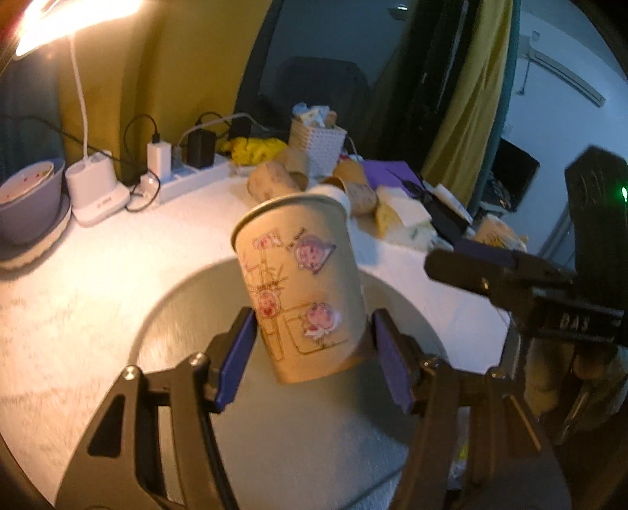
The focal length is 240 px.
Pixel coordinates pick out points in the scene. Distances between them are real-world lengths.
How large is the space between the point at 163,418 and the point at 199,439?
13.2 cm

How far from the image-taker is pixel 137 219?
10.83 inches

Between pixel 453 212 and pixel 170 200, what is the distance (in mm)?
578

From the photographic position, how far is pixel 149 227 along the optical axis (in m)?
0.270

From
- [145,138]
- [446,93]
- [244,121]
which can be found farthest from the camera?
[446,93]

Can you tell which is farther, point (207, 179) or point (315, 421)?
point (207, 179)

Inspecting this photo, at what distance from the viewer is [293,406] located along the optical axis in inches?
6.21

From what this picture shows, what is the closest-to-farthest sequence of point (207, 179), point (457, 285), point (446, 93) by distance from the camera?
point (457, 285), point (207, 179), point (446, 93)

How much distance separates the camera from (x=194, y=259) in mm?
254

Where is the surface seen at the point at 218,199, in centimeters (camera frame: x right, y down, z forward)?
(-15.5, -9.1, 36.7)

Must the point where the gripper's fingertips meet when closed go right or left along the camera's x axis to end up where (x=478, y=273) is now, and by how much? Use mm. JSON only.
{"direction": "right", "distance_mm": 82}

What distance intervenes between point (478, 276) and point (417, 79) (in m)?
1.136

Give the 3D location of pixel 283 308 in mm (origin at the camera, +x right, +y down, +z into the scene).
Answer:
(-12, 23, 99)

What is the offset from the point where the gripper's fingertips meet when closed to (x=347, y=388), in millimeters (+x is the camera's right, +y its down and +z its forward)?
(29, 80, 48)

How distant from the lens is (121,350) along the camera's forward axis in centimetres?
14.4

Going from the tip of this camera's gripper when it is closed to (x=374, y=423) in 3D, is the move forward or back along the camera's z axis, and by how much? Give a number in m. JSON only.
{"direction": "forward", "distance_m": 0.026}

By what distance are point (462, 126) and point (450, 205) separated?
666 millimetres

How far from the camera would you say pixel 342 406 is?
0.544 ft

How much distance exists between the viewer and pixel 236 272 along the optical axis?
25.3cm

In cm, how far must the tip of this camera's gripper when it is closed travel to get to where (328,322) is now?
3.5

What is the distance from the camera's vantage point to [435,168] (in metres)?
0.967

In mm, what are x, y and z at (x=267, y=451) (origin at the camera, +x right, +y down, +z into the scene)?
(-32, 139, 124)

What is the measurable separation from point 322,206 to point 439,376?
88 mm

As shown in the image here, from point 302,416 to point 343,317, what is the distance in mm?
112

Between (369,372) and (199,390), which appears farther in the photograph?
(369,372)

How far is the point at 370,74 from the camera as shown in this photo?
75.4cm

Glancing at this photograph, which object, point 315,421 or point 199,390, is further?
point 315,421
